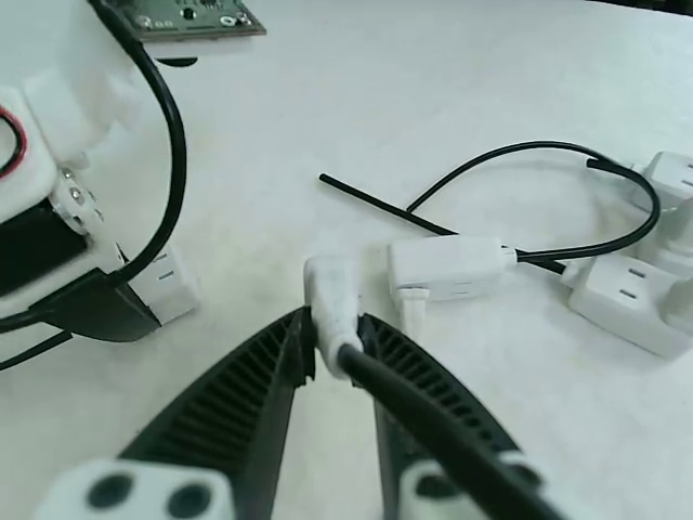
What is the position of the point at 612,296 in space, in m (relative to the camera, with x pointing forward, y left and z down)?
(0.209, -0.115, 0.018)

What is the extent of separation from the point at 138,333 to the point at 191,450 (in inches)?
5.52

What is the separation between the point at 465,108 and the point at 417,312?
15.4cm

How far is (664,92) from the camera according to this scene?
0.30 meters

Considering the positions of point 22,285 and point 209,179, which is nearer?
point 22,285

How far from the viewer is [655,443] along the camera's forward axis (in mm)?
194

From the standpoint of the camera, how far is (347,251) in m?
0.25

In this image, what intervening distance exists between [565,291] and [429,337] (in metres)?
0.07

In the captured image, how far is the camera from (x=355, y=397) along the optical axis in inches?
8.36

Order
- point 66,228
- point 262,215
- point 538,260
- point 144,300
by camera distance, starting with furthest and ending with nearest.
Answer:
point 262,215 > point 538,260 > point 144,300 > point 66,228

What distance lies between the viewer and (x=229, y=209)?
0.27m

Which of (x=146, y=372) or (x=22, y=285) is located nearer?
(x=22, y=285)

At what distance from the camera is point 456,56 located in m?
0.33

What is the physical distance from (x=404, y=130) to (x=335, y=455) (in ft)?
0.61

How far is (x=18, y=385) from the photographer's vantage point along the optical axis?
22.3 cm

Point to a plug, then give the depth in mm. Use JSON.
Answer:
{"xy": [329, 287], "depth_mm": 137}

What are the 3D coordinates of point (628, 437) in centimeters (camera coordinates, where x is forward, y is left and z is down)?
(19.6, -11.5, 7.3)

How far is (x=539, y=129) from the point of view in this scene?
0.29m
